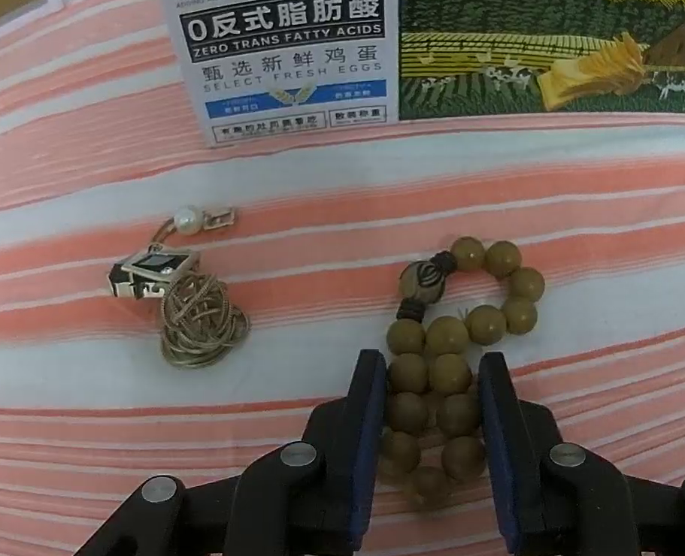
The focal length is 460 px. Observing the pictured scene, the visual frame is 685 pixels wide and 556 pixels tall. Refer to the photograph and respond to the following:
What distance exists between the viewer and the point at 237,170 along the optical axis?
0.181 meters

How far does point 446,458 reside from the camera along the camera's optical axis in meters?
0.104

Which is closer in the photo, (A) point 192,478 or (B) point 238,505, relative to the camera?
(B) point 238,505

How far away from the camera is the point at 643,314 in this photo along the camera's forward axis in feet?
0.402

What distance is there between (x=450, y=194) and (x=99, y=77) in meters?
0.251

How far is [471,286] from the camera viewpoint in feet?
0.450

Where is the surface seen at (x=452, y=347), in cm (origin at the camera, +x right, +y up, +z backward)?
(2.9, -1.9, -12.0)

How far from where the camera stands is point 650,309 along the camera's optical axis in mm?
123

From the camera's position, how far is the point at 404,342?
4.83 inches

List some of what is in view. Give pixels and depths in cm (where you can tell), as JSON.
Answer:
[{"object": "striped cloth", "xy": [659, 219], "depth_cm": 14.3}, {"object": "wooden bead bracelet", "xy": [459, 347]}, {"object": "bedspread", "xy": [57, 430], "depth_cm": 12.4}]

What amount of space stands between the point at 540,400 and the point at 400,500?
0.046 meters

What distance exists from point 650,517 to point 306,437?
64 millimetres

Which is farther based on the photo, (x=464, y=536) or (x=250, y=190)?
(x=250, y=190)

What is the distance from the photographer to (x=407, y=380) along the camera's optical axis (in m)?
0.114

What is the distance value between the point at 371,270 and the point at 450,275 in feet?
0.083

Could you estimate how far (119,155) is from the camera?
0.200 meters

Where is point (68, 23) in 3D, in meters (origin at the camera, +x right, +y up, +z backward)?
(-0.289, 0.239, -0.351)
